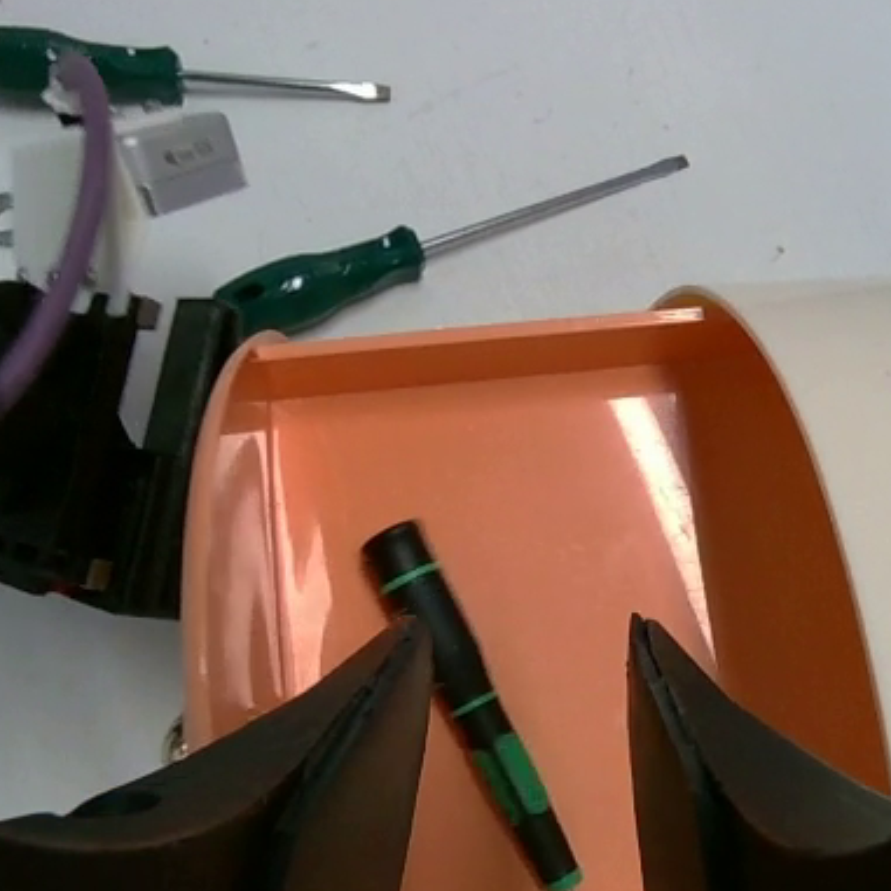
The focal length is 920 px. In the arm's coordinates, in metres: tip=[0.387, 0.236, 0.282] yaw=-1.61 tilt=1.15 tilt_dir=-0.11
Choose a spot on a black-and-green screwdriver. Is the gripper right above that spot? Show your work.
Black-and-green screwdriver: pixel (475, 721)
Going straight down, the gripper lands at: (495, 684)
Gap right in the image ≈ -0.005 m
Gap up in the image ≈ -0.009 m
Image right, in the arm's axes = (cos(yaw), sin(yaw)) = (cos(-1.61), sin(-1.61)) = (-0.039, -0.999)
Image up, in the arm's axes = (-sin(yaw), cos(yaw)) = (0.999, -0.039)
Move = gap right × image right + gap up × image up = -0.005 × (-0.039, -0.999) + (-0.009) × (0.999, -0.039) = (-0.009, 0.005) m
New position = tip + move = (0.387, 0.236) + (-0.009, 0.005) = (0.378, 0.241) m
Length of the move = √((-0.009)² + 0.005²) = 0.010 m
Lined up (within 0.02 m)? 0.010 < 0.02, so yes
